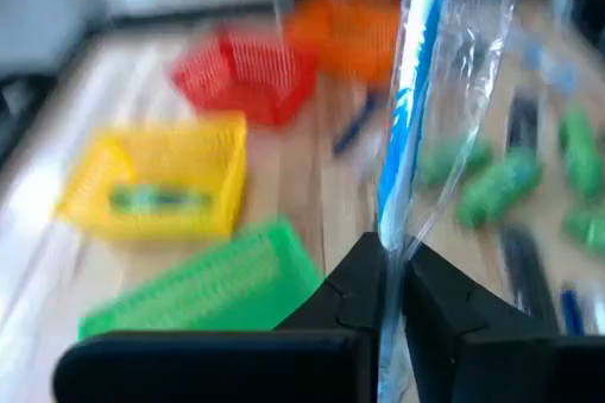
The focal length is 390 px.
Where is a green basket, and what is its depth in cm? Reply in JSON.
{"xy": [237, 289], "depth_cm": 29.5}
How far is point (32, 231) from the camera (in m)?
0.37
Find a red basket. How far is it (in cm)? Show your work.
Location: (245, 74)
Opposite edges: (177, 61), (313, 89)
Size in the image = √((313 - 177)² + (89 - 61)²) = 139 px
Actual size ≈ 16.3 cm
Depth = focal length × actual size / size in the image = 390 × 16.3 / 139 = 45.7 cm
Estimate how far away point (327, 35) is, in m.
0.55
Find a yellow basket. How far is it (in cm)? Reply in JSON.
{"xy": [189, 157], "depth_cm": 39.4}
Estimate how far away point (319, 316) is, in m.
0.06
